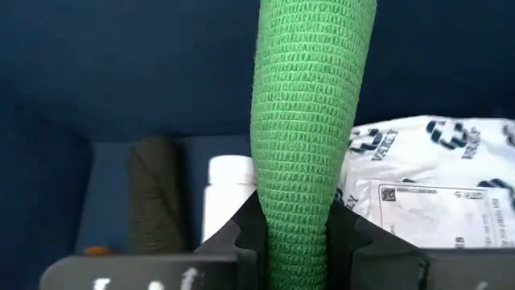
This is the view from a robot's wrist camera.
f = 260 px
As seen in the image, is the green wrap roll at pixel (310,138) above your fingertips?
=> Yes
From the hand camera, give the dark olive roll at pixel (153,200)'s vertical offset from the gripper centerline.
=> Down 4.3 cm
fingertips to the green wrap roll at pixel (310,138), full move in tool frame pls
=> Right 0.4 cm, up 3.3 cm, back 2.7 cm
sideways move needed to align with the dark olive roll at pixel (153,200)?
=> Left 8.5 cm
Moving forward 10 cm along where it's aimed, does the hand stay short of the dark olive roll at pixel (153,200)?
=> No
